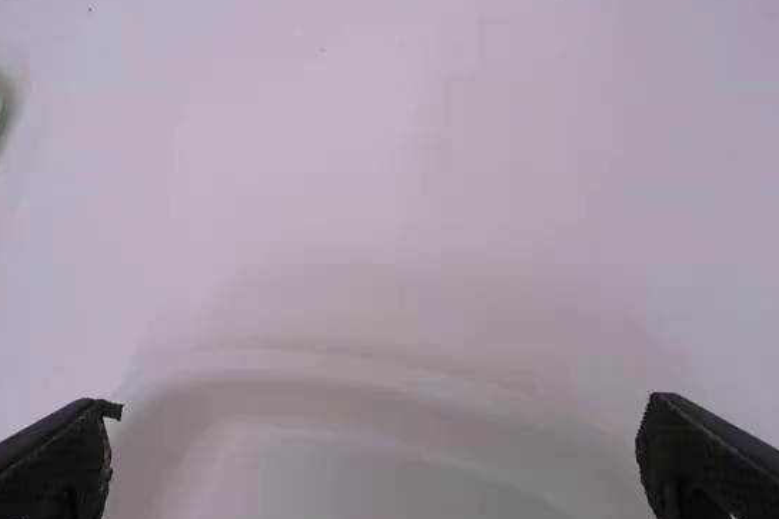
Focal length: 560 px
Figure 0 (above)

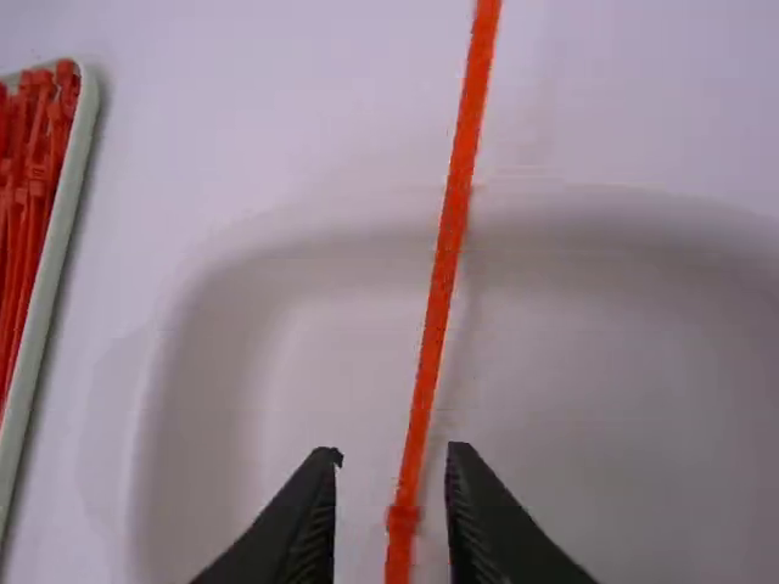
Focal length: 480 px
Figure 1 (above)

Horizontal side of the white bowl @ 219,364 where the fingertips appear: right
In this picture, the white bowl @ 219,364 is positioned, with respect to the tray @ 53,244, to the right.
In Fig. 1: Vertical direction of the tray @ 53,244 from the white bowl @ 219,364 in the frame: up
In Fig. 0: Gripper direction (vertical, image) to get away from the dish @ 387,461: up.
